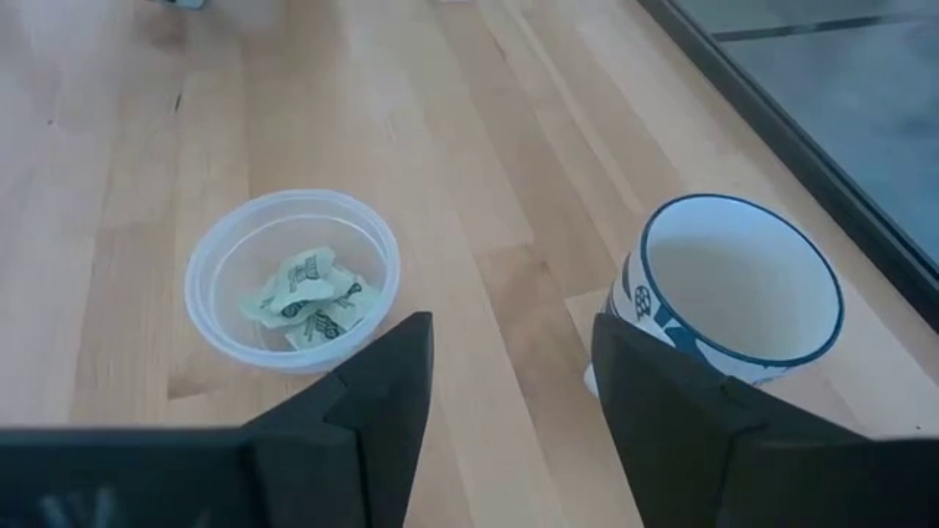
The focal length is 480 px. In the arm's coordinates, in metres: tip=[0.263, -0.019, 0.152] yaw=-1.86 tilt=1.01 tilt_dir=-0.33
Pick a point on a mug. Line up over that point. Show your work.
Mug: at (725, 288)
Going straight down, the gripper lands at: (468, 495)
Offset right in the image ≈ 0.126 m
Offset up in the image ≈ 0.084 m
Image right, in the arm's axes = (cos(yaw), sin(yaw)) = (cos(-1.86), sin(-1.86)) = (-0.285, -0.958)
Image up, in the arm's axes = (-sin(yaw), cos(yaw)) = (0.958, -0.285)
Move = offset right * image right + offset up * image up = 0.126 * (-0.285, -0.958) + 0.084 * (0.958, -0.285) = (0.045, -0.145) m
Goal = tip + move = (0.263, -0.019) + (0.045, -0.145) = (0.308, -0.164) m
Length of the move = sqrt(0.045^2 + (-0.145)^2) = 0.152 m
Already lined up (within 0.02 m)? 0.152 >= 0.02, so no
